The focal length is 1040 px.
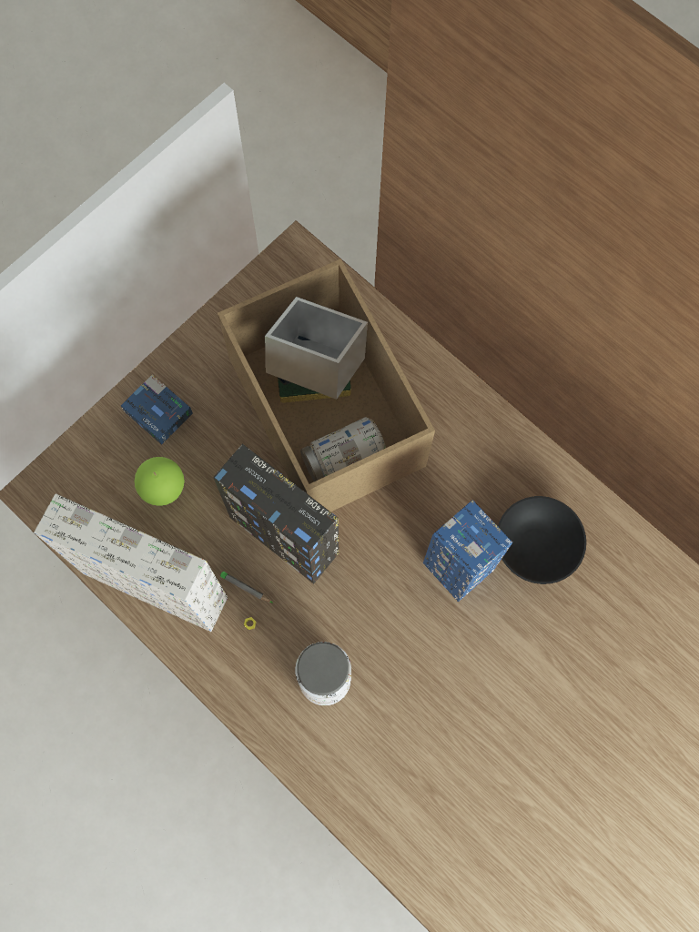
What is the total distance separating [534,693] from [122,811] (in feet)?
3.930

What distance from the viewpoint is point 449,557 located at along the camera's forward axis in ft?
4.650

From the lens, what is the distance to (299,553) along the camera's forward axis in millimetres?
1424

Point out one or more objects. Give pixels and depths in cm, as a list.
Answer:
- jar [342, 448]: 156.3 cm

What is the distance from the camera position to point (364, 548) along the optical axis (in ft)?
5.212

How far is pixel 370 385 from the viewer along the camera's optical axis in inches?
65.53

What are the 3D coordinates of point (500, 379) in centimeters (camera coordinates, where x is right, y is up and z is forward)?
(32.2, 18.4, 223.0)

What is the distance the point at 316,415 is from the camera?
1649 mm

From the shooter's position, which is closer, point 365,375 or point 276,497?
point 276,497

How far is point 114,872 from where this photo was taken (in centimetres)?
228.9

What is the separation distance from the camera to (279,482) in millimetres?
1392

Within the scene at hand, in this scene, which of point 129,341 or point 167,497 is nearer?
point 167,497

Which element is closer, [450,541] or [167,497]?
[450,541]

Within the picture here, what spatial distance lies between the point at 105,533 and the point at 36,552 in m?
1.264

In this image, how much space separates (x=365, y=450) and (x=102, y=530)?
0.431 metres

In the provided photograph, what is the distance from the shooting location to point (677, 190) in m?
1.356

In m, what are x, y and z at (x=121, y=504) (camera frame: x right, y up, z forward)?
(-0.351, -0.060, 1.607)

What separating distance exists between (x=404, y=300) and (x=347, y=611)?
944 mm
